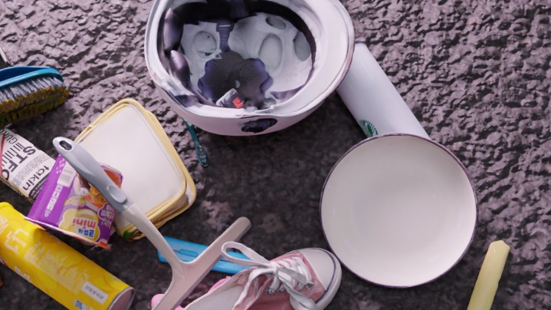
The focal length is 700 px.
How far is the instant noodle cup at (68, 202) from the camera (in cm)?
87.9
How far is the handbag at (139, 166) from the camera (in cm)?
94.5
